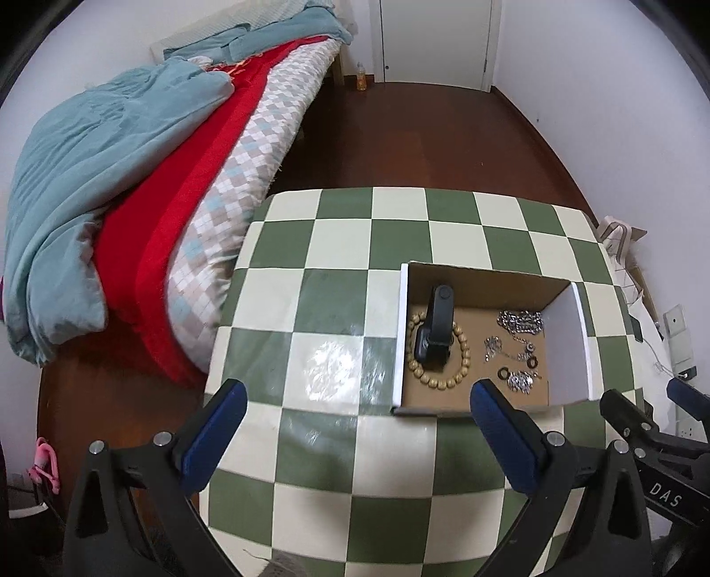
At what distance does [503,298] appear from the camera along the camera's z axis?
248 mm

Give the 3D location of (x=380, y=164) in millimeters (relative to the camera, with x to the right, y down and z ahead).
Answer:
(98, -581, 1048)

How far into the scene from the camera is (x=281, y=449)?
0.22 meters

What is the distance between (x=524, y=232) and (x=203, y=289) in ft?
1.43

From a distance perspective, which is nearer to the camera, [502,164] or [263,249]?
[263,249]

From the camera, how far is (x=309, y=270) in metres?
0.31

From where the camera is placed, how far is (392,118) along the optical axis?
124.8 centimetres

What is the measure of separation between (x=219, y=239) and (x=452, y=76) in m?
2.14

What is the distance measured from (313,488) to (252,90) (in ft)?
2.81

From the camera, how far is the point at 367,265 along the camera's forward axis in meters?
0.31

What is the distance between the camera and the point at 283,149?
50.5 cm

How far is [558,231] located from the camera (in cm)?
31.5

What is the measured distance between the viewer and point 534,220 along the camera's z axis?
32.5cm

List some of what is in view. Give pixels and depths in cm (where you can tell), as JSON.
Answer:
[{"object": "open cardboard box", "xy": [564, 351], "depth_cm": 20.8}, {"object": "black watch", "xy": [437, 329], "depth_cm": 21.8}, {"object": "bed", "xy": [155, 178], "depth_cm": 36.8}, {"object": "green-and-cream checked table", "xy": [337, 311], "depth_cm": 28.4}, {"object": "silver chain", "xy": [519, 321]}, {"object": "wooden bead bracelet", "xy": [465, 355]}]

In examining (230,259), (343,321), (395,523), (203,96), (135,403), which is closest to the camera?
(395,523)

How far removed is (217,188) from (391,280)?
12.49 inches

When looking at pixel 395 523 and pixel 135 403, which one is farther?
pixel 135 403

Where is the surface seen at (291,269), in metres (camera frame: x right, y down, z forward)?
(-0.077, -0.038, 0.312)
